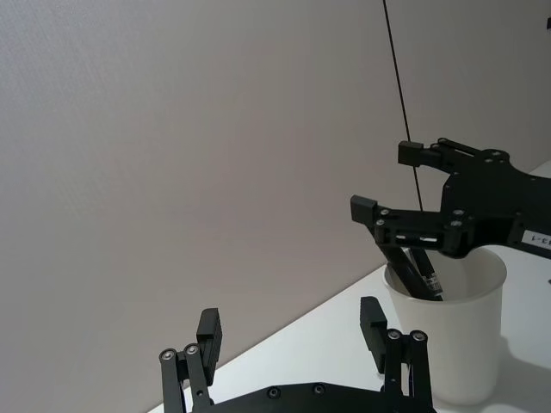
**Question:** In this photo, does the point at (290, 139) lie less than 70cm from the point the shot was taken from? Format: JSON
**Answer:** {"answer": true}

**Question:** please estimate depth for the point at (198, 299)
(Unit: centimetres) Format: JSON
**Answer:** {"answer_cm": 37.9}

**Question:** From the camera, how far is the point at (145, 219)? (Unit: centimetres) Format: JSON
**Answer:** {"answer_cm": 34.2}

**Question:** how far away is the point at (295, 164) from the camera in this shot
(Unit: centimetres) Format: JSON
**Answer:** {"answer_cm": 41.6}

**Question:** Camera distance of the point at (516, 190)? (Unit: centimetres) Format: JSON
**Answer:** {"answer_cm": 19.9}

